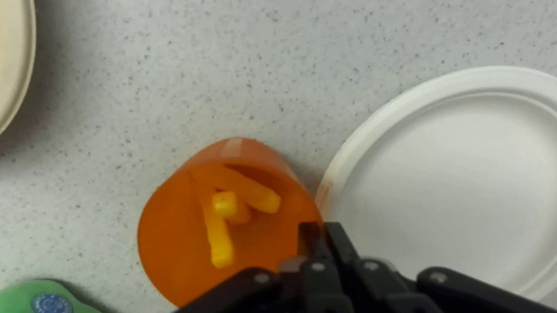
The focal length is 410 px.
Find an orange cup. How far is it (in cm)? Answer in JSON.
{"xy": [172, 244], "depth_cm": 18.0}
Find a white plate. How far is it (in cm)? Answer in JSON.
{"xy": [455, 188], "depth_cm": 26.0}
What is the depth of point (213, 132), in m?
0.234
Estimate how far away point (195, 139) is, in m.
0.234
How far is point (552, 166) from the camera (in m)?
0.254
